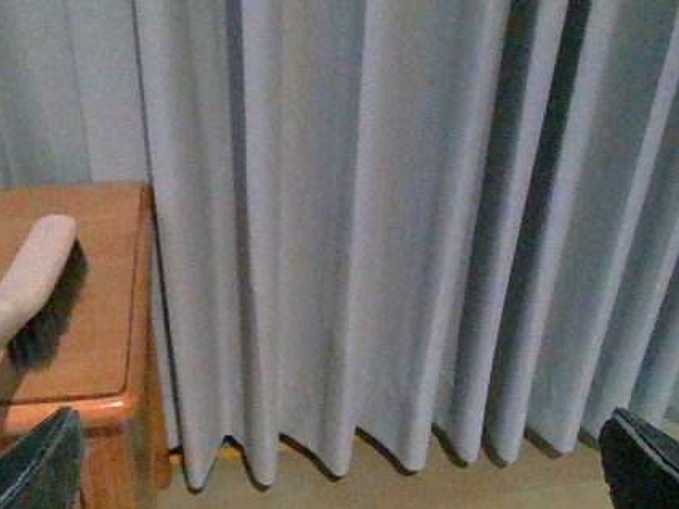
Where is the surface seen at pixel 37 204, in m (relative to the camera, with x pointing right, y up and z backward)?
(-0.335, 0.056, -0.684)

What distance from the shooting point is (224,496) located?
3.171 ft

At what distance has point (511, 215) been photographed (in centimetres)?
83.1

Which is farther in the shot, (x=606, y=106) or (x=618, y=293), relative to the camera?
(x=618, y=293)

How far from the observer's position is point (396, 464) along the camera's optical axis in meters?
1.041

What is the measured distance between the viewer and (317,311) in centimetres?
92.2

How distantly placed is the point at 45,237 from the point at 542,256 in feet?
2.067

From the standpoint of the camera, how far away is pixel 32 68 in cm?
68.8

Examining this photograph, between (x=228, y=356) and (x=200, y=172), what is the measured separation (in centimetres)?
28.6

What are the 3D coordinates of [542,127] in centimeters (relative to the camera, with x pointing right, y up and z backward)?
(24.7, 15.6, -81.6)

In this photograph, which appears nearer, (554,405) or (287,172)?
(287,172)

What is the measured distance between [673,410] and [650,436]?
124.1 cm

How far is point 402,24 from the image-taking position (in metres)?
0.732

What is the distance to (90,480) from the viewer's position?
1.454 feet

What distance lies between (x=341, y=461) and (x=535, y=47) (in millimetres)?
642

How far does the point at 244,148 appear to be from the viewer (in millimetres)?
746

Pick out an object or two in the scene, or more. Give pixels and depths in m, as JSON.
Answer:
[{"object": "brush", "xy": [12, 304], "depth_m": 0.383}]
